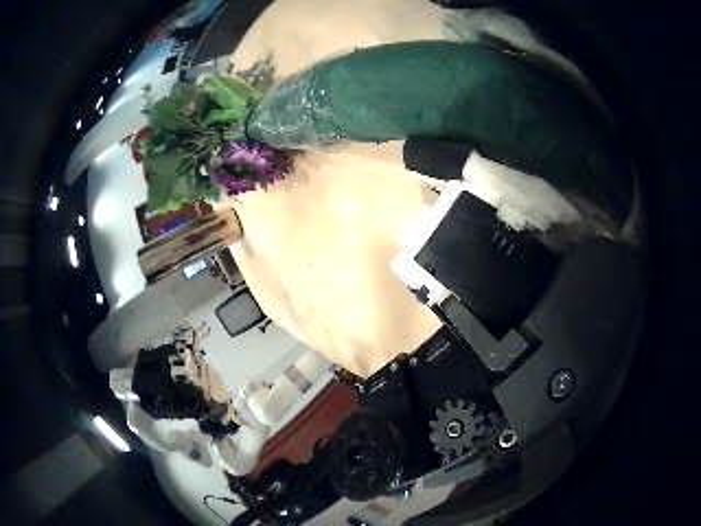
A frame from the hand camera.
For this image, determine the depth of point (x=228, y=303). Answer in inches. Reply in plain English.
I'd estimate 63.2 in.
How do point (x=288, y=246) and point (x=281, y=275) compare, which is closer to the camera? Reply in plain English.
Point (x=288, y=246) is closer.
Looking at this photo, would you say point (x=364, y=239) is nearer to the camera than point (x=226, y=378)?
yep
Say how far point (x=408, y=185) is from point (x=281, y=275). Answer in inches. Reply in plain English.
About 12.2 in.
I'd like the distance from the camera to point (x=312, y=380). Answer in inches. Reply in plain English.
Depth: 17.1 in.
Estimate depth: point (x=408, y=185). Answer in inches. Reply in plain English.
That's 4.4 in.
